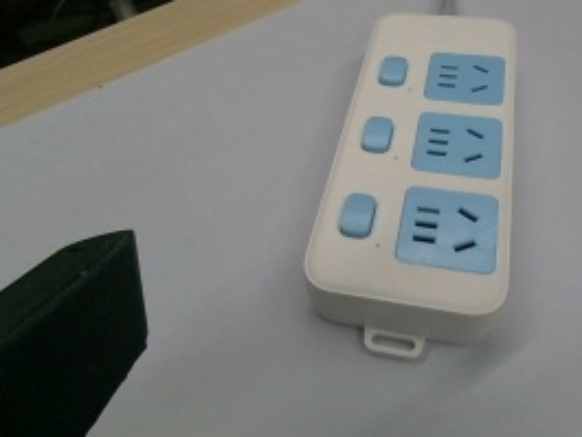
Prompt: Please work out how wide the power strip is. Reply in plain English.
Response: The power strip is roughly 6.9cm across.

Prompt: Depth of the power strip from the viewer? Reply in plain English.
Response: Measured from the camera, the power strip is 16.6cm away.

